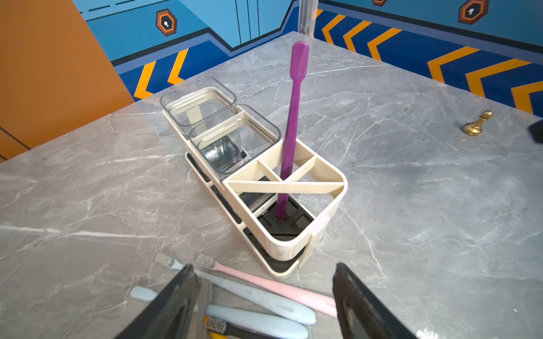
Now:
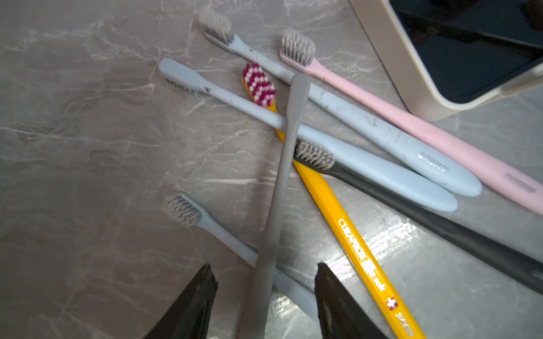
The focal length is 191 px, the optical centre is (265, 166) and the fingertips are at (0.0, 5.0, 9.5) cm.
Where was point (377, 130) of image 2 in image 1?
[252, 296]
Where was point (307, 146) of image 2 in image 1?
[211, 321]
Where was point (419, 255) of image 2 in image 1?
out of view
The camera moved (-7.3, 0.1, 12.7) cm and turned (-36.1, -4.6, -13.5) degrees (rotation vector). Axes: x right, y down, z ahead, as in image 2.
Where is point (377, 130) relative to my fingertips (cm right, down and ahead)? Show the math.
Same point in image 1: (252, 296)
Lens distortion: small
Without the rotation = (252, 296) rotated by (36.1, 4.6, 13.5) degrees = (257, 157)
Parallax in x = 257 - 377 = -120 px
Pixels from centre = 257 - 265 = -8 px
Depth = (focal length * move right - pixels from centre * move ahead) / parallax = (191 * (-7.3) - (-8) * 12.7) / (-120) = (-1394.3 - (-101.6)) / (-120) = -1292.7 / (-120) = 10.8 cm
Right of the camera ~ 6.4 cm
Down from the camera ~ -1.9 cm
Offset = (right, down, depth) - fingertips = (6.4, -1.9, 10.8) - (0.0, 5.0, 9.5) = (6.4, -6.9, 1.3) cm
Would the fingertips close on that exact spot? no
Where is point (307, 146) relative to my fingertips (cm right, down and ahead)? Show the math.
Same point in image 1: (211, 321)
Lens distortion: small
Without the rotation = (211, 321) rotated by (36.1, 4.6, 13.5) degrees = (223, 165)
Parallax in x = 223 - 307 = -84 px
Pixels from centre = 223 - 265 = -42 px
Depth = (focal length * move right - pixels from centre * move ahead) / parallax = (191 * (-7.3) - (-42) * 12.7) / (-84) = (-1394.3 - (-533.4)) / (-84) = -860.9 / (-84) = 10.2 cm
Right of the camera = (x - centre x) * depth / focal length = (307 - 265) * 10.2 / 191 = 2.2 cm
Down from the camera = (y - centre y) * depth / focal length = (146 - 166) * 10.2 / 191 = -1.1 cm
Offset = (right, down, depth) - fingertips = (2.2, -1.1, 10.2) - (0.0, 5.0, 9.5) = (2.2, -6.1, 0.7) cm
Would the fingertips close on that exact spot? no
